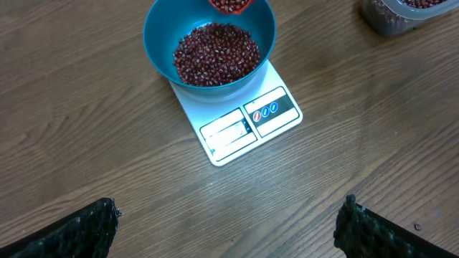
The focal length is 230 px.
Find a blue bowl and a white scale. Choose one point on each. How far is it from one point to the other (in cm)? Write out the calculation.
Blue bowl: at (176, 16), depth ≈ 33.6 cm
White scale: at (238, 119), depth ≈ 34.4 cm
Difference across the image ≈ 17.4 cm
Depth difference = 34.4 - 33.6 = 0.8 cm
Distance = sqrt(difference across the image^2 + depth difference^2) = sqrt(17.4^2 + 0.8^2) = 17.4 cm
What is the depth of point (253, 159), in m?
0.347
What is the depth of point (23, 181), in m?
0.351
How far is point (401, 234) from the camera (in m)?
0.065
